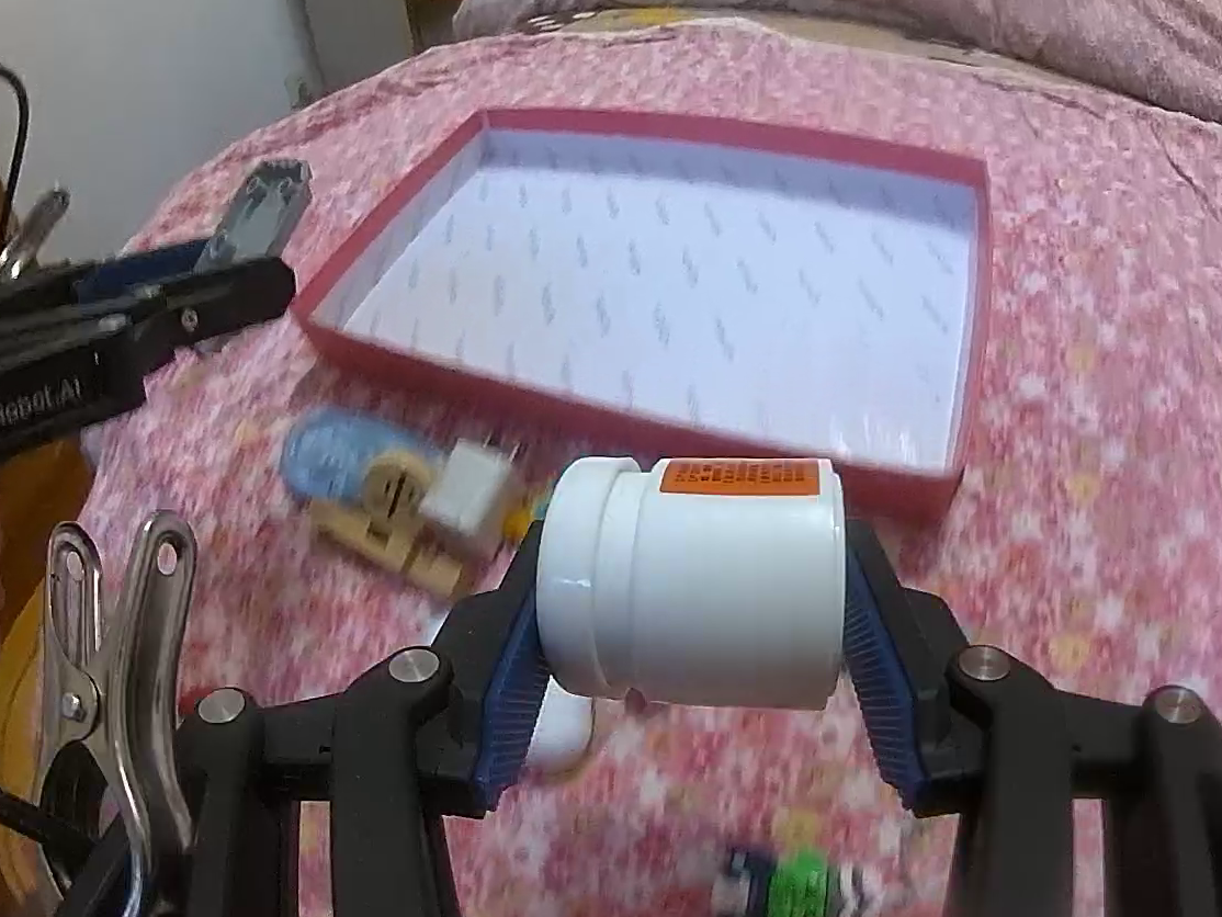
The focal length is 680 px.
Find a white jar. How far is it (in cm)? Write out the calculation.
Position in the image: (693, 578)
Edge pixels: (536, 582), (844, 583)
Size in pixels = √((844 - 536)² + (583 - 582)²) = 308 px
True size ≈ 4.2 cm
Distance = focal length × true size / size in pixels = 680 × 4.2 / 308 = 9.3 cm
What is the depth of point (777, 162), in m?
0.33
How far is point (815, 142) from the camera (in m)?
0.31
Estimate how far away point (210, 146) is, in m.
1.22
